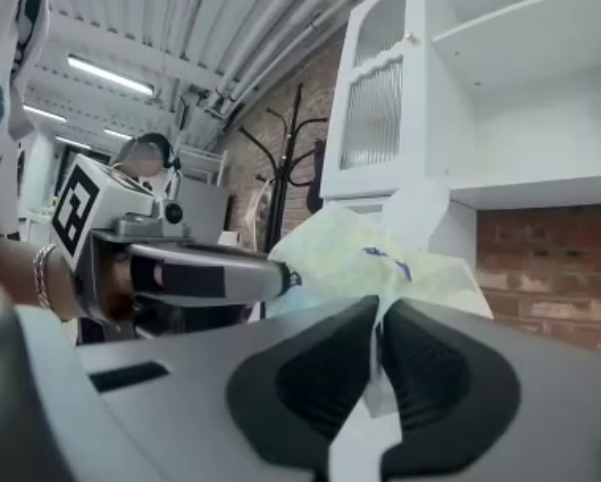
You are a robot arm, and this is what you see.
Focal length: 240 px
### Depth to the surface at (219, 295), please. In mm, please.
155 mm

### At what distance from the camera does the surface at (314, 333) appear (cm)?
8.2 cm

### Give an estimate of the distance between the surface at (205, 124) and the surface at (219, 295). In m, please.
4.510 m

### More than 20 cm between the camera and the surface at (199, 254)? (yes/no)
no

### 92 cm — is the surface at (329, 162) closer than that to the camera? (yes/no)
yes

